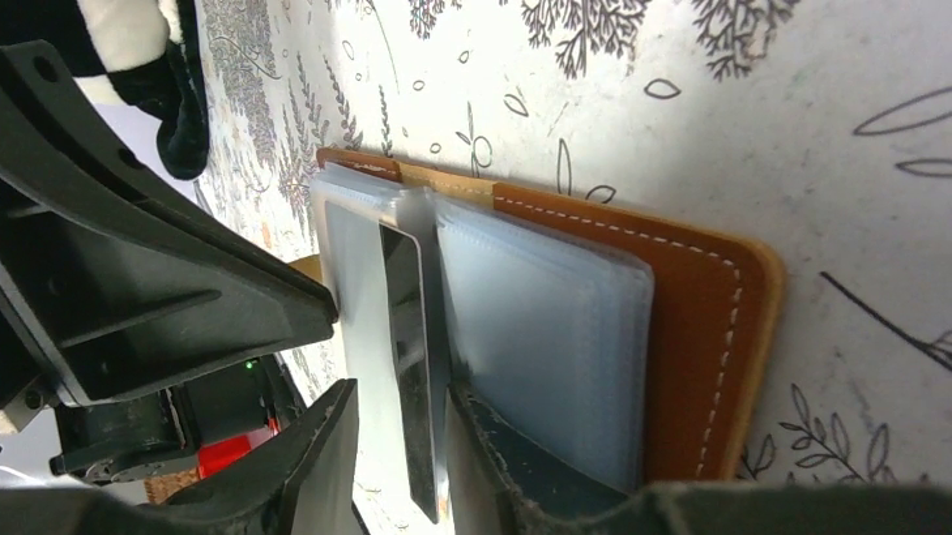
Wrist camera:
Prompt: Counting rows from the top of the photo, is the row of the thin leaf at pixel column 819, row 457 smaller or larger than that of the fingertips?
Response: Larger.

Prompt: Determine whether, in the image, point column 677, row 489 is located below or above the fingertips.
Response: Below.

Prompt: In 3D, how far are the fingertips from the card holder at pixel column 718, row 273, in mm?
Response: 91 mm.

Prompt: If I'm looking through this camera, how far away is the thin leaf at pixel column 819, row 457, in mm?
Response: 70 mm.

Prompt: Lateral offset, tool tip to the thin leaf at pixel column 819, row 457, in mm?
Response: Right: 53 mm.

